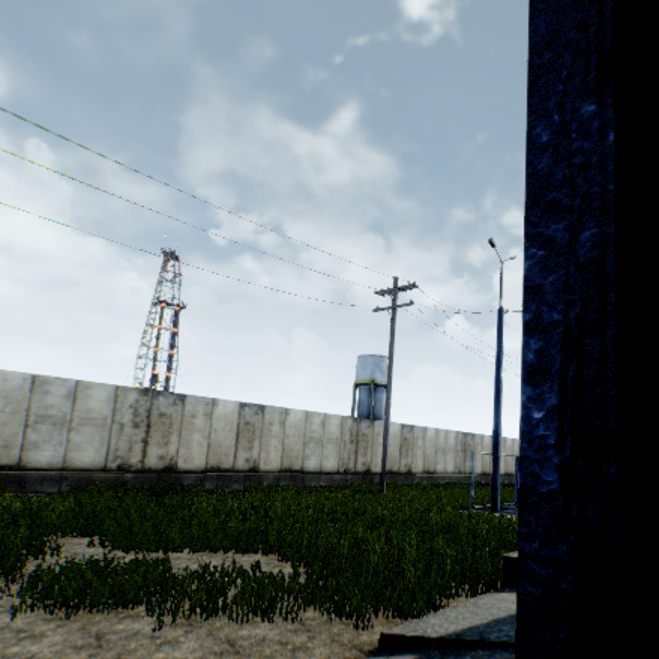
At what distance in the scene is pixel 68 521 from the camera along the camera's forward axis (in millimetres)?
10691

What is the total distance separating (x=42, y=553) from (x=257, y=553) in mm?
3570

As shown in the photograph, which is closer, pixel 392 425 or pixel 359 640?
pixel 359 640

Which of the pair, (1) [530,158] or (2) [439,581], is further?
(2) [439,581]

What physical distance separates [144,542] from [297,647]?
5363 millimetres

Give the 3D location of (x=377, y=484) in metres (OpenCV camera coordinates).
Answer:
(2.53, 7.96, 23.74)

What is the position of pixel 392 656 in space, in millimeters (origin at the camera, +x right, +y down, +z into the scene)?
(663, 3408, 4647)

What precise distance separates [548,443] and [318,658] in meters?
4.98

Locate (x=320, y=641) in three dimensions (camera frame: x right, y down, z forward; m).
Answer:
(-0.09, 3.59, 5.22)

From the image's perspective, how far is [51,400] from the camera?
16006 millimetres

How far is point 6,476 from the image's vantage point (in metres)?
14.9

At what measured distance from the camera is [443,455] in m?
30.3

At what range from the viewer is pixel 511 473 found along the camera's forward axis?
3642 centimetres

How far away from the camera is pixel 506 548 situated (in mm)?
10091

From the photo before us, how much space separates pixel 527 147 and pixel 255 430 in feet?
67.4

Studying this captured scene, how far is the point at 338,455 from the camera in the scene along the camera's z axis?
23979mm

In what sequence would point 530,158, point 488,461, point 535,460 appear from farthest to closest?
point 488,461 > point 530,158 > point 535,460

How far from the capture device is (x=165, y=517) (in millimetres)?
11898

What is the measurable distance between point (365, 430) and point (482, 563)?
57.3 ft

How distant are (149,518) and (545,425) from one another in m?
12.3

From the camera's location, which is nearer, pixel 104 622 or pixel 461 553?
pixel 104 622

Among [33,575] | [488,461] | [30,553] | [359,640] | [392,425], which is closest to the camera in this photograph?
[359,640]

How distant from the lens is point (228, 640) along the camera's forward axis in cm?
521
